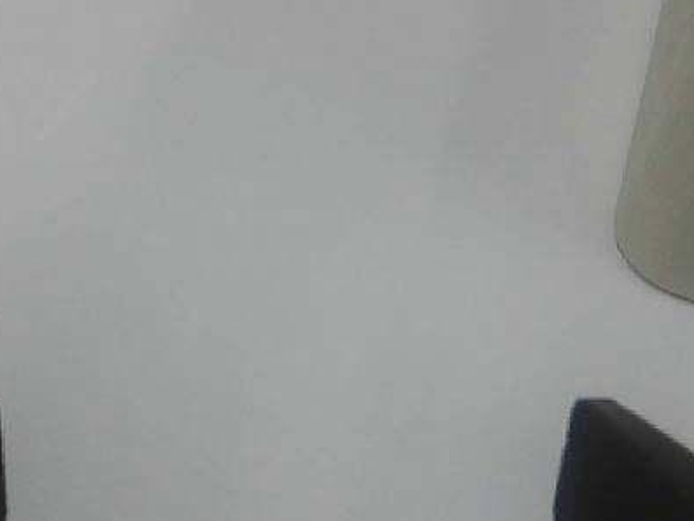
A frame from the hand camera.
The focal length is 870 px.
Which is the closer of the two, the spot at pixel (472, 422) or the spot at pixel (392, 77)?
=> The spot at pixel (472, 422)
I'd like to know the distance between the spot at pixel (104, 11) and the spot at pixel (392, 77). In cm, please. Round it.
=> 16 cm
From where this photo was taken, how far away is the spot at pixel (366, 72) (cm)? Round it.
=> 46 cm
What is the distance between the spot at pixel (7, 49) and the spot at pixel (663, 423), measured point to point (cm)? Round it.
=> 35 cm
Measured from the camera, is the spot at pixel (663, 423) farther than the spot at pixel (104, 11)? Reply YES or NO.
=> NO
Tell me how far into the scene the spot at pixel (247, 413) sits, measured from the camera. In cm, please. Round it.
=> 35 cm
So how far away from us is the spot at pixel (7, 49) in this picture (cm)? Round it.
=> 43 cm
